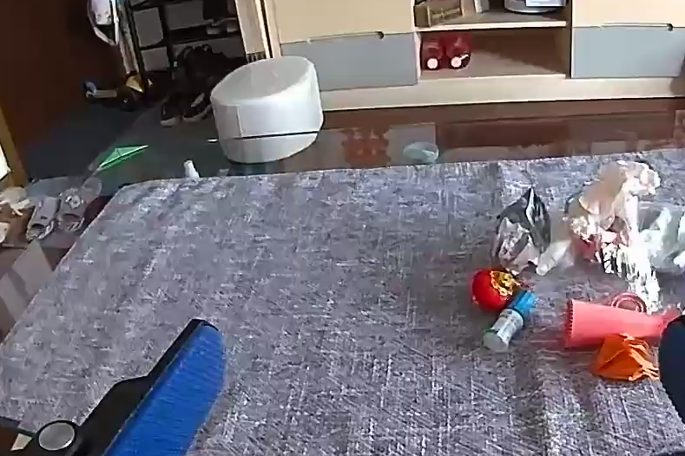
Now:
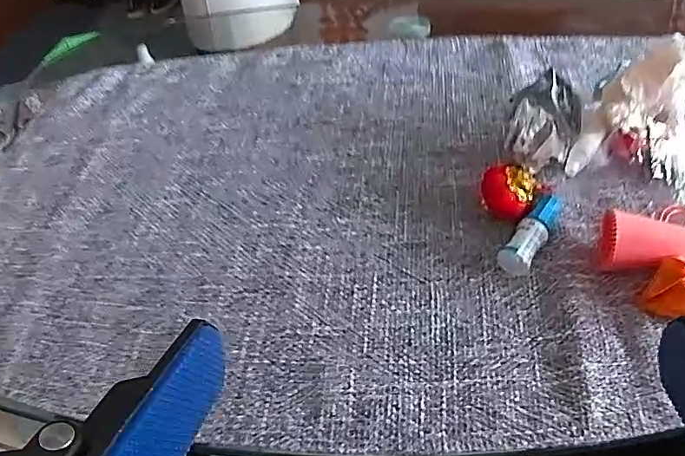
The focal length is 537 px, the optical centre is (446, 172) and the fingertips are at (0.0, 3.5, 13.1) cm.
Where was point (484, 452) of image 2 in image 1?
out of view
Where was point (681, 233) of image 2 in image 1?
[628, 316]
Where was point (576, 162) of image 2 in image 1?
[545, 265]
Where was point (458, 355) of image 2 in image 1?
[452, 409]
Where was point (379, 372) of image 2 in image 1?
[392, 421]
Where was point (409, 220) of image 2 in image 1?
[417, 312]
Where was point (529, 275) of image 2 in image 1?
[508, 351]
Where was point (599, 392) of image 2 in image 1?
[557, 434]
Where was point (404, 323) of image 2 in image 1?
[411, 387]
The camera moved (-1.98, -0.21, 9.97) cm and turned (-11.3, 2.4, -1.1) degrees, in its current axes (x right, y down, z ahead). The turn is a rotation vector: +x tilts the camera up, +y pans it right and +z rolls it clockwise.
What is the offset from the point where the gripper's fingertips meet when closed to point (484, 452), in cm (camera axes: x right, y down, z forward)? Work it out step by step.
Match in image 1: out of view, so can't triangulate
Depth ≈ 22.1 cm
Right of the camera ≈ 1.8 cm
Down from the camera ≈ 12.8 cm
From the fingertips = (right, down, depth) - fingertips = (1.8, 12.8, 22.1) - (0.0, 3.5, 13.1) = (1.8, 9.3, 9.0) cm
If I closed now, would that point be between the fingertips? no
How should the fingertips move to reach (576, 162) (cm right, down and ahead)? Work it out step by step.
Match in image 1: (545, 265)
Lens distortion: small
Without the rotation = (545, 265) rotated by (11.3, -2.4, 1.1) degrees = (520, 160)
Disparity in x = 520 - 576 = -56 px
Pixels from centre = 520 - 446 = 74 px
Depth = (focal length * move right - pixels from centre * move ahead) / disparity = (537 * (-1.98) - 74 * 9.97) / (-56) = (-1063.26 - 737.78) / (-56) = -1801.04 / (-56) = 32.2 cm
Right of the camera = (x - centre x) * depth / focal length = (576 - 446) * 32.2 / 537 = 7.8 cm
Down from the camera = (y - centre y) * depth / focal length = (162 - 172) * 32.2 / 537 = -0.6 cm
From the fingertips = (right, down, depth) - fingertips = (7.8, -0.6, 32.2) - (0.0, 3.5, 13.1) = (7.8, -4.1, 19.1) cm
If I closed now, would that point be between the fingertips? no
